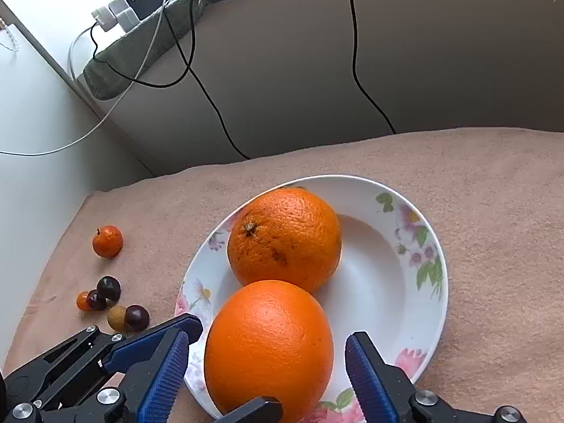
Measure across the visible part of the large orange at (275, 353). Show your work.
Actual size ≈ 5.6 cm
Edges: (208, 335), (331, 368)
Size in the image = sqrt((331 - 208)^2 + (368 - 335)^2) = 127 px
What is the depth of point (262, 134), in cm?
45.9
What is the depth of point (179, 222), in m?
0.325
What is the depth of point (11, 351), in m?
0.367
